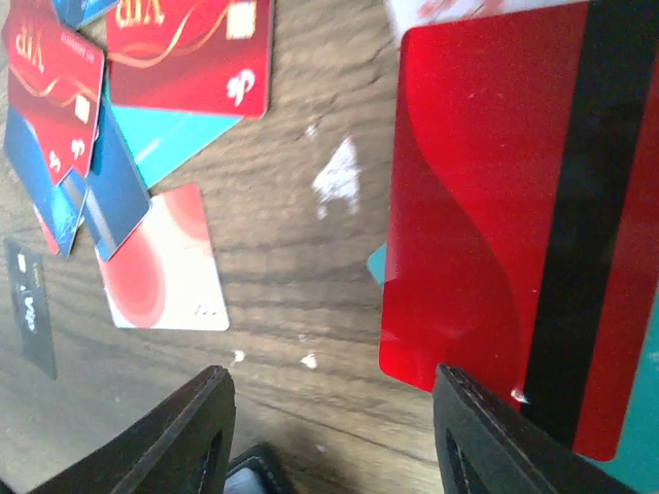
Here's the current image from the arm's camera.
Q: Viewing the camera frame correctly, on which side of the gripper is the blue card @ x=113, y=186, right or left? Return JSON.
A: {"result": "left"}
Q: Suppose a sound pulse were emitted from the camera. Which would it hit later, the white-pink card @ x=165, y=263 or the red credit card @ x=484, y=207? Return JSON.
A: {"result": "the white-pink card"}
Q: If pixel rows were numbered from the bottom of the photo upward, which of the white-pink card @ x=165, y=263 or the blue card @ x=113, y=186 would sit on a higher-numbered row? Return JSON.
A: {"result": "the blue card"}
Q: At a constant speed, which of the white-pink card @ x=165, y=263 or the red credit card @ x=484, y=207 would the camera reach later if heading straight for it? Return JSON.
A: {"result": "the white-pink card"}
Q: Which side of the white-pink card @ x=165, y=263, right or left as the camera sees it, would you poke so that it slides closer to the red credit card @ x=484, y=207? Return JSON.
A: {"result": "left"}
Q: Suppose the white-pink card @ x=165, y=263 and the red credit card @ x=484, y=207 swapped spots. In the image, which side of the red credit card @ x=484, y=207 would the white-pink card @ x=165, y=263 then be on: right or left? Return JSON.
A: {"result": "right"}
